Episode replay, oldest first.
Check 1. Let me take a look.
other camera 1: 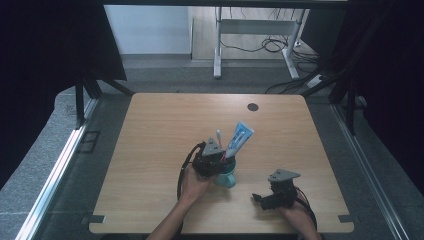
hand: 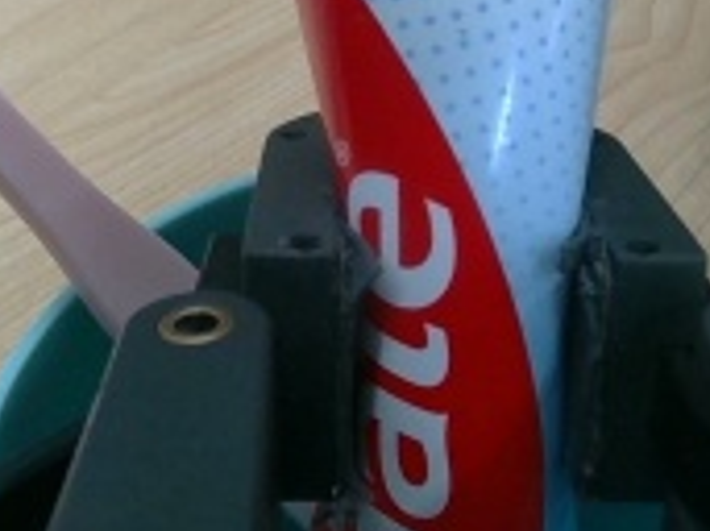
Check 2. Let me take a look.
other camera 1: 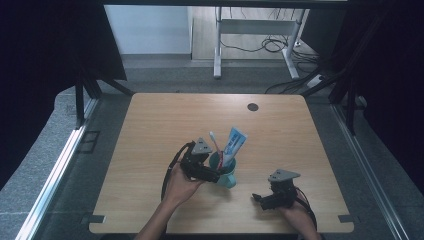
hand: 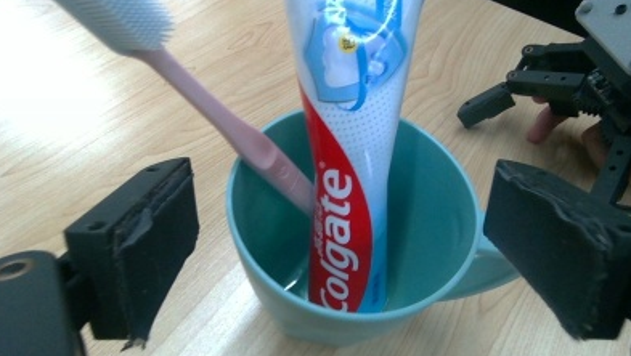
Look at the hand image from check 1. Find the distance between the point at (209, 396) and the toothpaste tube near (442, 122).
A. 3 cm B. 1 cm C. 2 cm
A. 3 cm
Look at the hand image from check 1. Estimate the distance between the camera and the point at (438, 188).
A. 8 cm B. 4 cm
A. 8 cm
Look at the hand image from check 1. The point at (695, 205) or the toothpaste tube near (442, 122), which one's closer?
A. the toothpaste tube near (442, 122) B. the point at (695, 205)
A. the toothpaste tube near (442, 122)
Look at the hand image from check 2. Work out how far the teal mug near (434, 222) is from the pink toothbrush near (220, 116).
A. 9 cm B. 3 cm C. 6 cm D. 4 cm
A. 9 cm
